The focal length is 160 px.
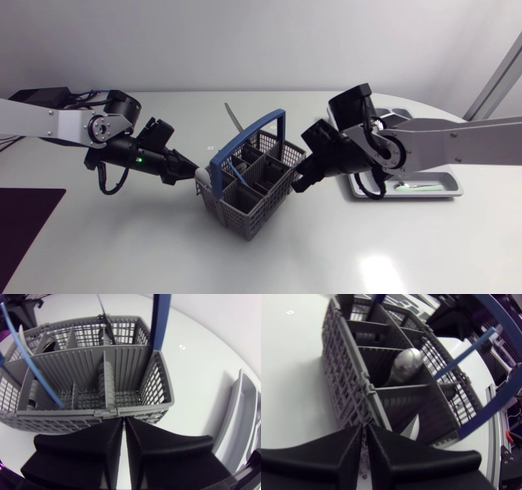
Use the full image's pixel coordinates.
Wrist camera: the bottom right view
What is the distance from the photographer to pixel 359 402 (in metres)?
0.140

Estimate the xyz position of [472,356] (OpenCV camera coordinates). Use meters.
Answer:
(0.403, -0.169, 0.684)

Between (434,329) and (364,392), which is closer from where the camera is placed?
(364,392)

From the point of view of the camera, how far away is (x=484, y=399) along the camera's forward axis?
1.567 feet

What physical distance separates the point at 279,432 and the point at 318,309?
34.2 cm

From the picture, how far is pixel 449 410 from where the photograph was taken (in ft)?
0.586

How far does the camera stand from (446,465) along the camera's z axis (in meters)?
0.044

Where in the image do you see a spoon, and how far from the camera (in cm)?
(407,365), 18.0 cm

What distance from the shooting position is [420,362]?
0.607 feet

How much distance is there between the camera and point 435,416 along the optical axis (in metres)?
0.190

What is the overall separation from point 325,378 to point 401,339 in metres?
0.135

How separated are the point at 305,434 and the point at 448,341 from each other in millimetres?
632

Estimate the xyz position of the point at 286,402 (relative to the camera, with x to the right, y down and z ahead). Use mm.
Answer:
(-144, 16, 182)

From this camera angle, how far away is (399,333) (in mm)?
211

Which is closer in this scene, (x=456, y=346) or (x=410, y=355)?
(x=410, y=355)

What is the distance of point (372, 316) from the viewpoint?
0.787ft

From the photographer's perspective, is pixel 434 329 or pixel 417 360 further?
pixel 434 329

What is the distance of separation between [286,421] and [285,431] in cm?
1.4

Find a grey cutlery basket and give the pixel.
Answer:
(347, 365)
